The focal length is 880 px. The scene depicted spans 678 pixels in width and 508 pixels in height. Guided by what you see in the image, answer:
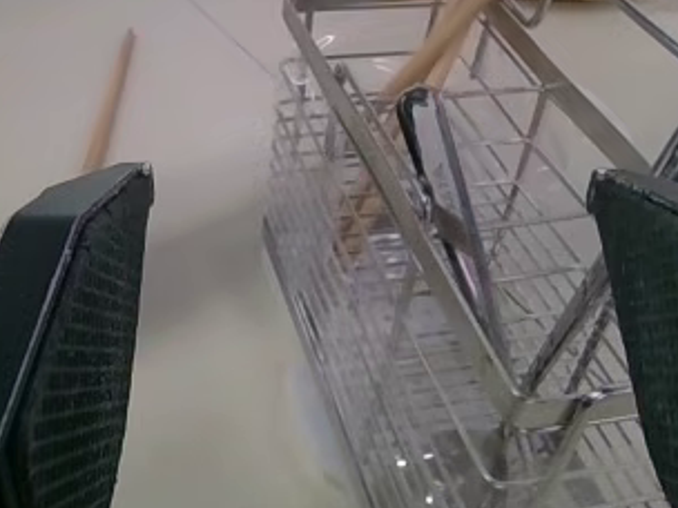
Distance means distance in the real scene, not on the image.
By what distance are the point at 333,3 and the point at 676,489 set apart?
0.854 feet

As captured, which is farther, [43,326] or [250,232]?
[250,232]

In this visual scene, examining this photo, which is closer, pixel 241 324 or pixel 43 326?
pixel 43 326

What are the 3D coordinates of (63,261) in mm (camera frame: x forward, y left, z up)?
(71, 23, -1)

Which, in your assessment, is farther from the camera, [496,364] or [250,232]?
[250,232]

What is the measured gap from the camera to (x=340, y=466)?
13.54 inches

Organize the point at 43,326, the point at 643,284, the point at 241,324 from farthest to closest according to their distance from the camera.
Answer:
the point at 241,324, the point at 643,284, the point at 43,326

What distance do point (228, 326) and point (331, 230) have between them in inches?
2.93

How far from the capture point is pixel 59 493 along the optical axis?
6.7cm

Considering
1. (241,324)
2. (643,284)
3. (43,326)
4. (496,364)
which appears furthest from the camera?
(241,324)

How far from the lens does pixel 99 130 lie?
0.463 meters

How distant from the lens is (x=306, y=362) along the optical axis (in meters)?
0.378

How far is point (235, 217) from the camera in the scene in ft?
1.433

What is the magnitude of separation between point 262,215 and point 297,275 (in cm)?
5.8

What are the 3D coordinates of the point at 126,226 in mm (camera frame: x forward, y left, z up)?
(89, 22, 3)

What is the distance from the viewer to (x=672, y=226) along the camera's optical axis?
8.6 centimetres

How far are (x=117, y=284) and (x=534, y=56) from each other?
0.243 meters

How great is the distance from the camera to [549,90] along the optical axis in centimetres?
29.3

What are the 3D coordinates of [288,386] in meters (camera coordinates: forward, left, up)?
(0.368, 0.021, -0.053)

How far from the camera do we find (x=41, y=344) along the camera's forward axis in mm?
64

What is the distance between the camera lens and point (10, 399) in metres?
0.060

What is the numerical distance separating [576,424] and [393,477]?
0.433ft

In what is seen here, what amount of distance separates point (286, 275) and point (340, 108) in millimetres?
142
